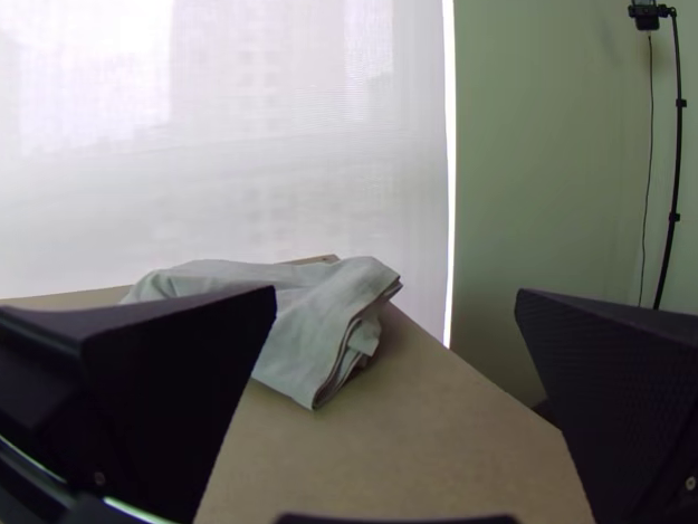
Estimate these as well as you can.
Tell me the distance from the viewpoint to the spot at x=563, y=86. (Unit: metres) Estimated at 0.739 m.
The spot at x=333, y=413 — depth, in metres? I'd estimate 0.278 m.
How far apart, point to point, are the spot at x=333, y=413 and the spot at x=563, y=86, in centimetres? roughly 87.1 cm
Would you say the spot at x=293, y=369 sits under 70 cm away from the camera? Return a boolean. true
